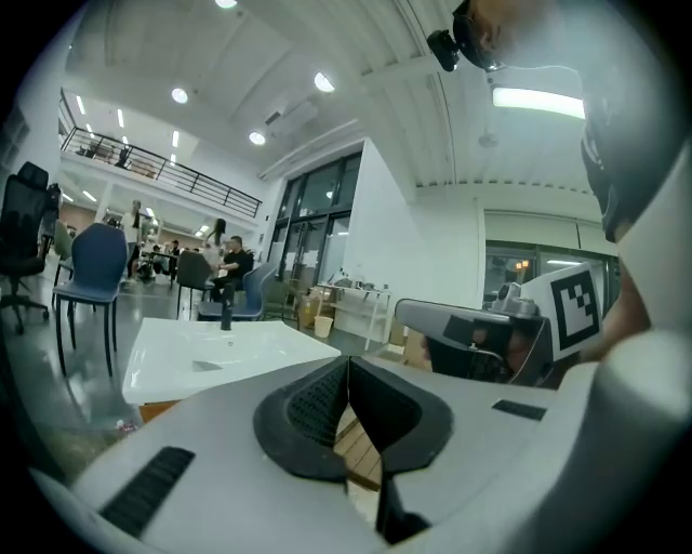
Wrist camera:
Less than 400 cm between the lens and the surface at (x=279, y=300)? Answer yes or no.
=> Yes
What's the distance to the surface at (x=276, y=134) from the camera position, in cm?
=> It's about 395.3 cm away.
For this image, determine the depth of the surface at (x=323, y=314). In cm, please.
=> Depth: 268.9 cm.
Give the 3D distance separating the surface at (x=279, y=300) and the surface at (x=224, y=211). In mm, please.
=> Roughly 4933 mm.
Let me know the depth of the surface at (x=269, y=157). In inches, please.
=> Estimated at 196.3 in.
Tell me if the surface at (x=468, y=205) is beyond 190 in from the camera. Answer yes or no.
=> No
